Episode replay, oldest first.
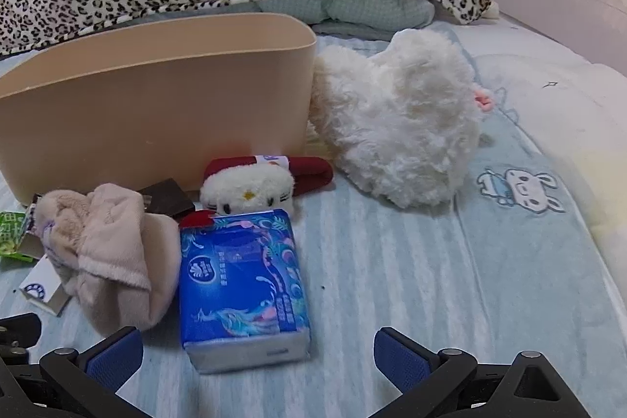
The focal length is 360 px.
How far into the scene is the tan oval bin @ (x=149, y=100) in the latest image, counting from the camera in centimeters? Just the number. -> 22.1
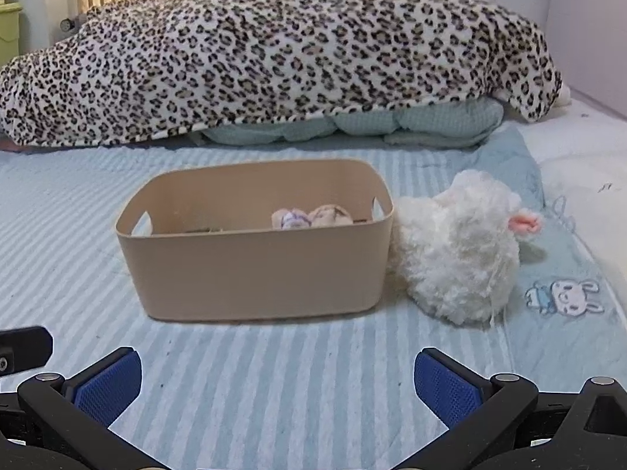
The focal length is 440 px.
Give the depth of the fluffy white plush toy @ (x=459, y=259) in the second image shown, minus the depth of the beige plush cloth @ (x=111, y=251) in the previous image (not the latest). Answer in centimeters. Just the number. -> 25.5
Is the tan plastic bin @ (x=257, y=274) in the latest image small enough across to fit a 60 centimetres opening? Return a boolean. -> True
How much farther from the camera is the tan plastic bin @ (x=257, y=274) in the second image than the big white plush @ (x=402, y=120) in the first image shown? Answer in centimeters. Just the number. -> 18.6
